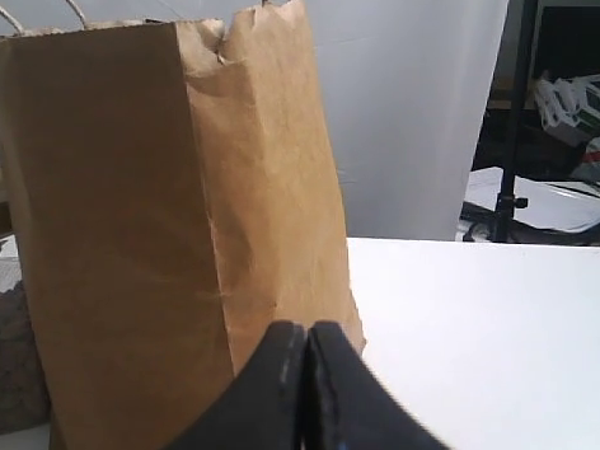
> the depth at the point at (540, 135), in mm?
3484
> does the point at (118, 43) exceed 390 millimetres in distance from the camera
No.
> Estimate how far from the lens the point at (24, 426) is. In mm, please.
432
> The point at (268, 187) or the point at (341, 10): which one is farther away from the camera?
point at (341, 10)
